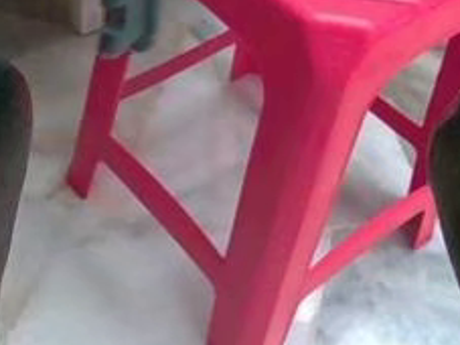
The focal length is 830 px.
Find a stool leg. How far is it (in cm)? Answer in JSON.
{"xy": [309, 132], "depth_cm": 64.5}
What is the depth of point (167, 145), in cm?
108.4
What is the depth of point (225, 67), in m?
1.190
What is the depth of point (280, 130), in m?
0.668
